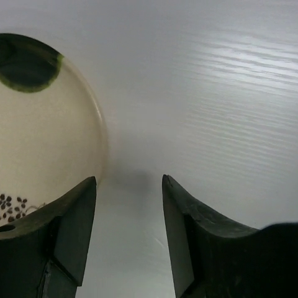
- the cream plate located at <12, 124> forward separation from fingertips along the tool axis: 5 cm
- the cream plate located at <12, 124> left/right from fingers: 9 cm to the left
